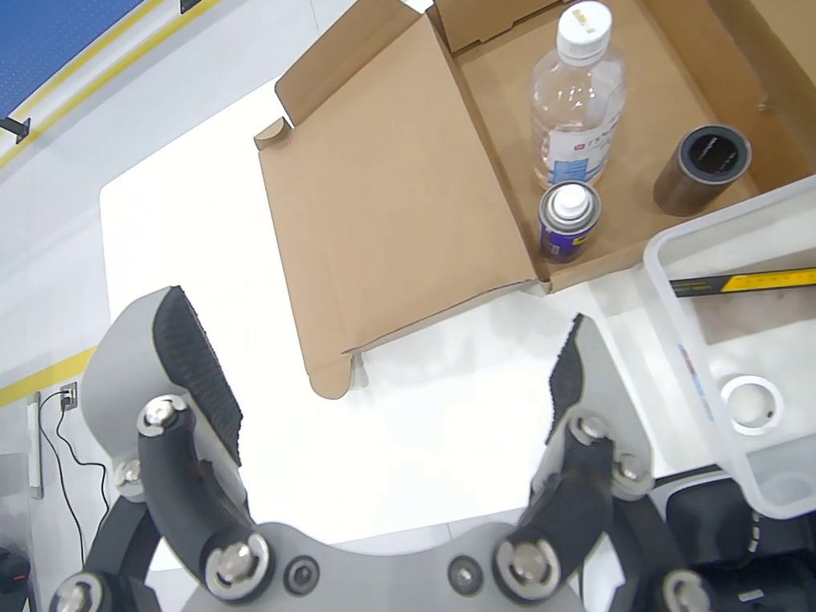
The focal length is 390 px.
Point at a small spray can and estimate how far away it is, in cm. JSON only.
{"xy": [569, 210], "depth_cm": 27.8}
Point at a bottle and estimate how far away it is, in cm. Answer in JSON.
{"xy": [580, 82], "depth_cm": 24.4}
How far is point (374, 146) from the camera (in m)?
0.420
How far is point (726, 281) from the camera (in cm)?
32.0
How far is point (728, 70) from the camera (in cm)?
30.9
